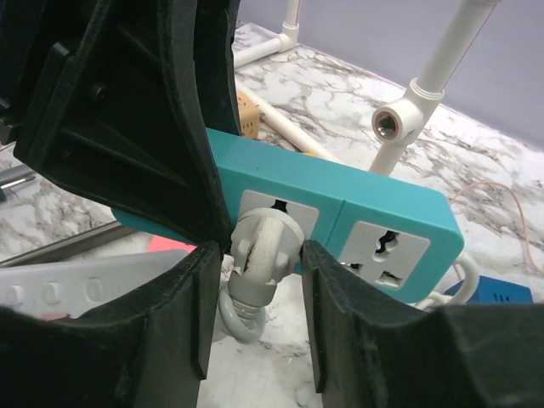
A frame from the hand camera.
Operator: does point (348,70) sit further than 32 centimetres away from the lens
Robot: yep
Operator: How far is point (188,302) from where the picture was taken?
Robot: 10.1 centimetres
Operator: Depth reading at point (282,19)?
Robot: 71.0 centimetres
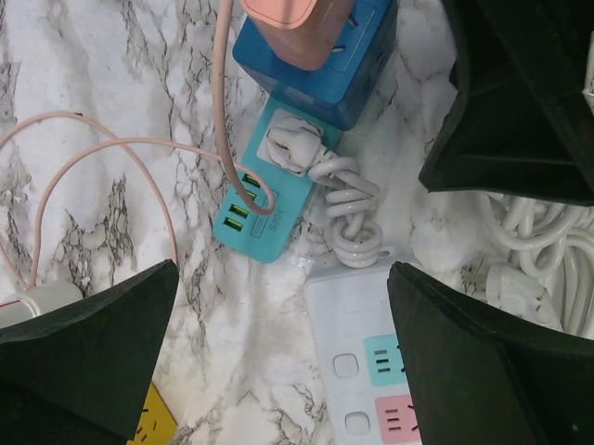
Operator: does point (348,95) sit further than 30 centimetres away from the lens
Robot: nope
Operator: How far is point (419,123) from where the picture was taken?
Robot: 24.6 centimetres
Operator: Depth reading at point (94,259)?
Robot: 28.9 centimetres
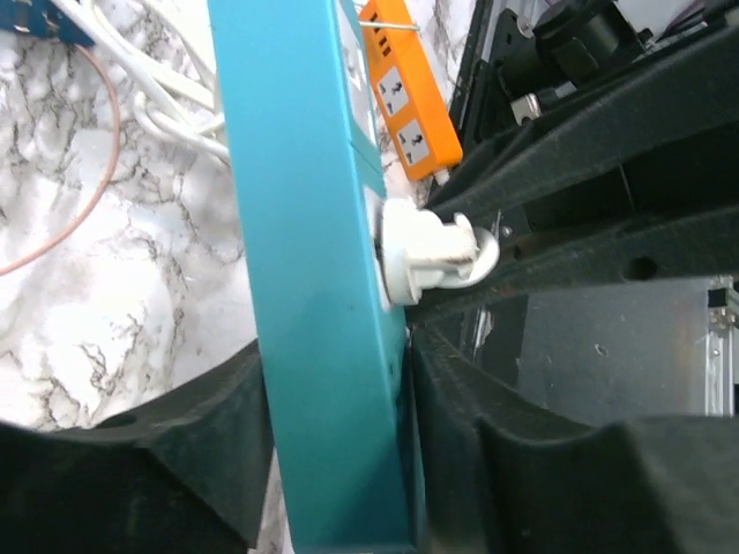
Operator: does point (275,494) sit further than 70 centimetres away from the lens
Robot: nope
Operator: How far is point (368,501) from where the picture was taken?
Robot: 11.0 centimetres
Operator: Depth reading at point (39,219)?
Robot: 27.8 centimetres
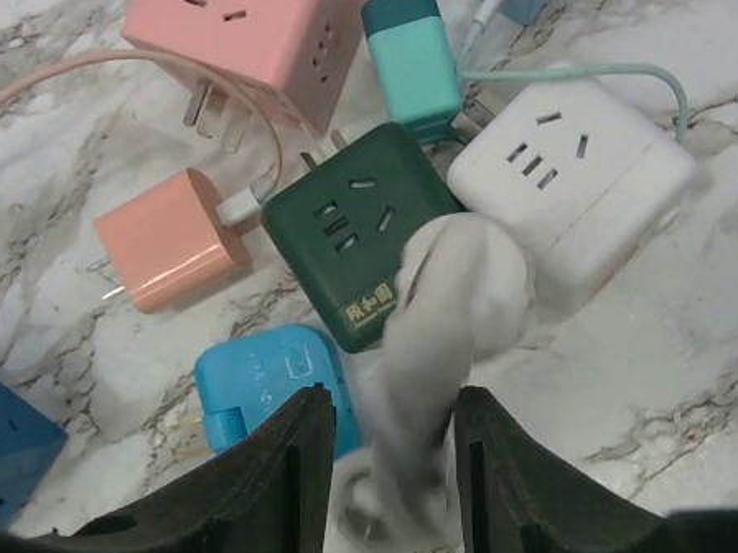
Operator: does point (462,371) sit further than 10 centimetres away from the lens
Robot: yep
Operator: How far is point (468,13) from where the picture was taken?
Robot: 26.3 centimetres
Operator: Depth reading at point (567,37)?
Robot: 25.6 centimetres
